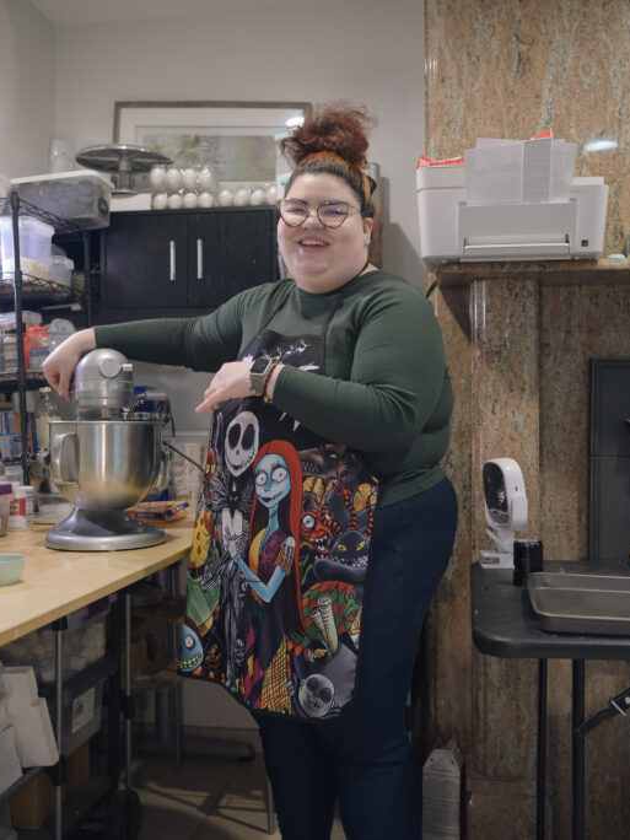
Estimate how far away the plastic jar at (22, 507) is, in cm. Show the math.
Opposite edges: (23, 484), (19, 530)
Real size ≈ 13.1 cm
Size in pixels = √((23 − 19)² + (530 − 484)²) = 46 px
Focal length ≈ 680 px
Distance from the camera = focal length × real size ÷ size in pixels = 680 × 13.1 ÷ 46 = 193.7 cm
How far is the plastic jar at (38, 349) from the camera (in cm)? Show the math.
Opposite edges: (40, 326), (40, 371)
Real size ≈ 15.9 cm
Size in pixels = 371 − 326 = 45 px
Distance from the camera = focal length × real size ÷ size in pixels = 680 × 15.9 ÷ 45 = 240.3 cm
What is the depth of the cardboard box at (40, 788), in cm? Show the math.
Opposite edges: (12, 825), (90, 763)
Real size ≈ 27.7 cm
Size in pixels = √((90 − 12)² + (825 − 763)²) = 100 px
Distance from the camera = focal length × real size ÷ size in pixels = 680 × 27.7 ÷ 100 = 188.4 cm
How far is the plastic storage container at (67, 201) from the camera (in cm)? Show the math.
Opposite edges: (12, 191), (110, 183)
Real size ≈ 36.7 cm
Size in pixels = √((110 − 12)² + (191 − 183)²) = 98 px
Distance from the camera = focal length × real size ÷ size in pixels = 680 × 36.7 ÷ 98 = 254.7 cm
